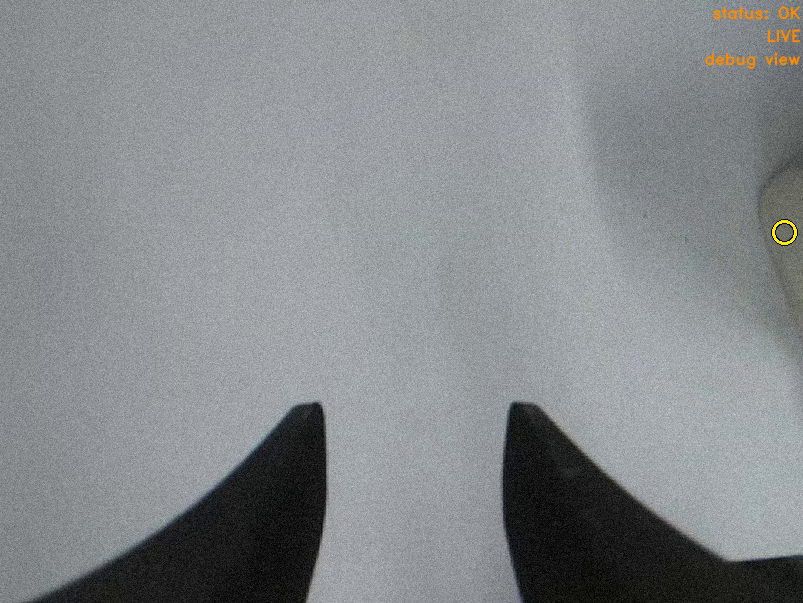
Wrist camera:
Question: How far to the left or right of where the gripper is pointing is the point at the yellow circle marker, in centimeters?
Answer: 20.0 right

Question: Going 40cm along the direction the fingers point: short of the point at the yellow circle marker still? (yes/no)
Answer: no

